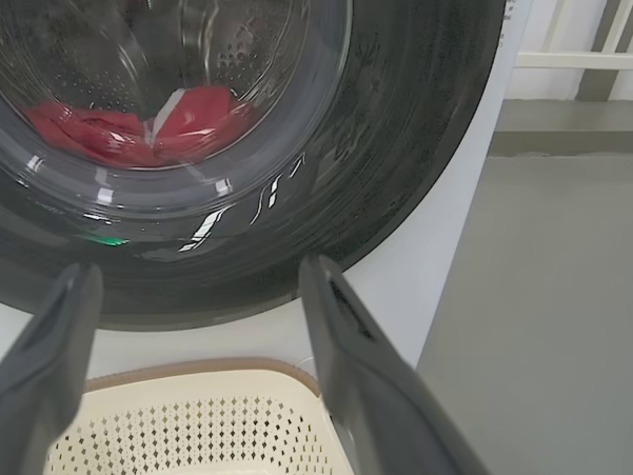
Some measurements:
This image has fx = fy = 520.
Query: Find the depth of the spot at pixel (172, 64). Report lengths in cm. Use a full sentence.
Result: From the lens, the spot at pixel (172, 64) is about 41.0 cm away.
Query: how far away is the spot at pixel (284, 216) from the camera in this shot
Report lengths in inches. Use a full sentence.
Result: Measured from the camera, the spot at pixel (284, 216) is 15.9 in away.
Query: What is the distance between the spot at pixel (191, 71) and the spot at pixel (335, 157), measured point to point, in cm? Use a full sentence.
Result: The segment joining the spot at pixel (191, 71) and the spot at pixel (335, 157) has a length of 14.6 cm.
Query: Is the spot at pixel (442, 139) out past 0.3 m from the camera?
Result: Yes
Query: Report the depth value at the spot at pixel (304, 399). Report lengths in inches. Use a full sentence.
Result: The camera is separated from the spot at pixel (304, 399) by 20.4 in.
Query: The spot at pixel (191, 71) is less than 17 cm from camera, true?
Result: No
